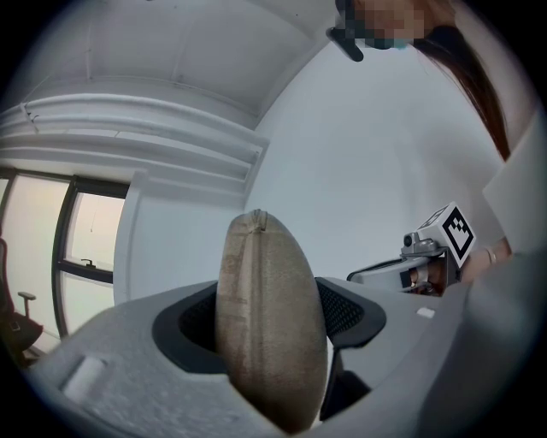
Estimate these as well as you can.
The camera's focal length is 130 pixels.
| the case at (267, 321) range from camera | 0.051 metres |
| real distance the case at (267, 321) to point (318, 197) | 0.574 metres |
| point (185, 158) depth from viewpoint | 1.067 metres |
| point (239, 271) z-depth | 0.064 metres |
